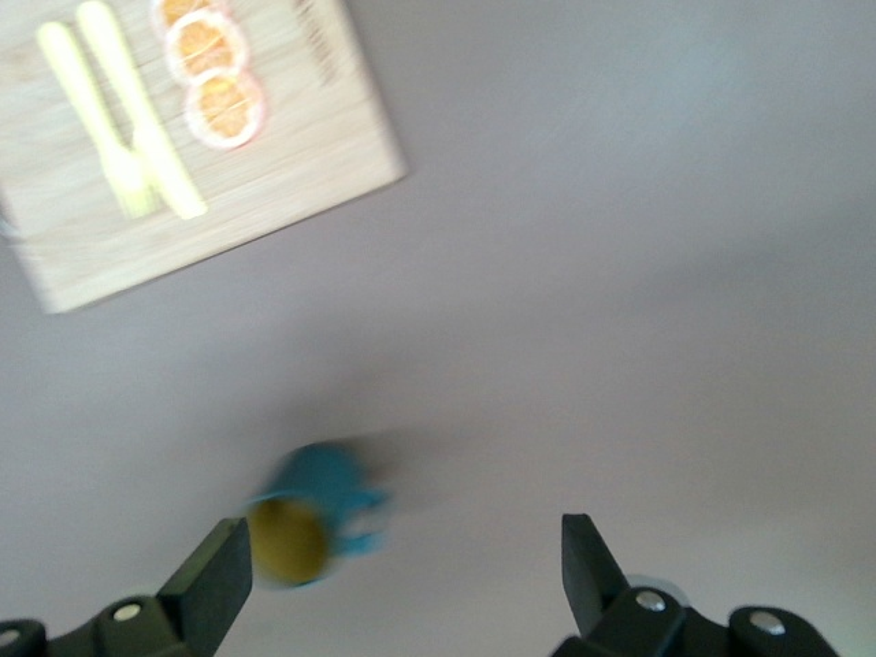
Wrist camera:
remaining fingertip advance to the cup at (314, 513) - 23.8 cm.
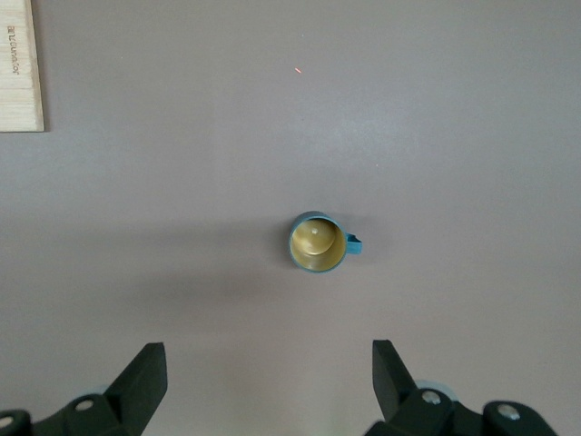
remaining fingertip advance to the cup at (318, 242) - 42.0 cm.
